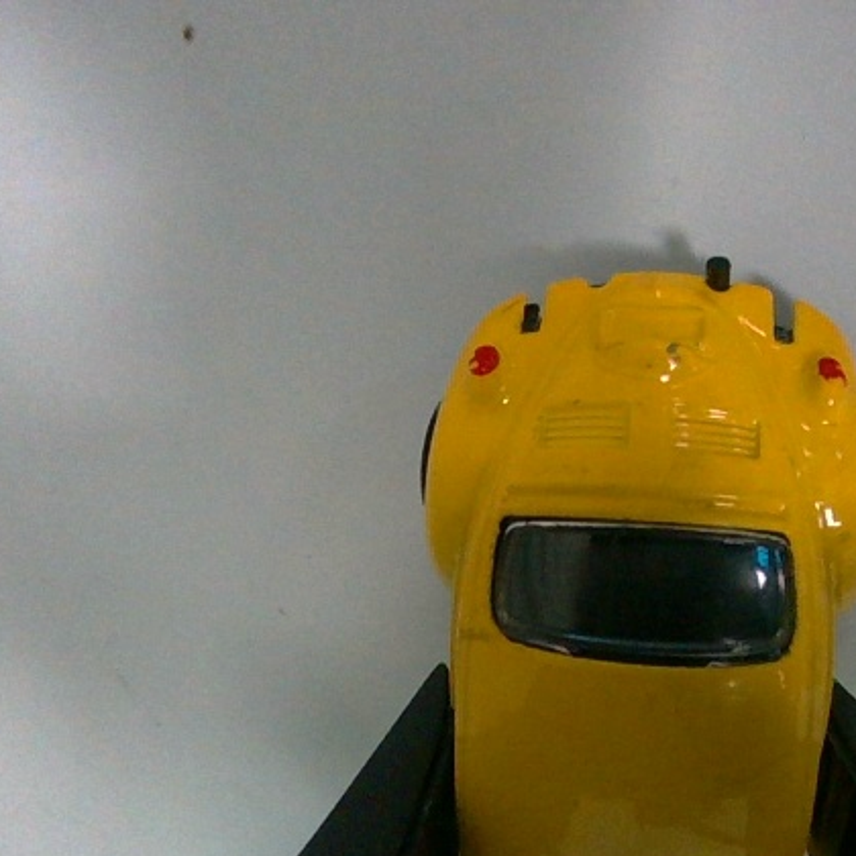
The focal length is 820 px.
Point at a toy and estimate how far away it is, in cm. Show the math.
Position in the image: (651, 459)
Edge pixels: (452, 639), (840, 609)
Size in pixels = √((840 − 452)² + (639 − 609)²) = 389 px
Real size ≈ 3.6 cm
Distance from the camera = focal length × real size ÷ size in pixels = 820 × 3.6 ÷ 389 = 7.6 cm
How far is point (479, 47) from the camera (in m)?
0.084
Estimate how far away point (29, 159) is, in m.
0.099
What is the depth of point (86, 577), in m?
0.134
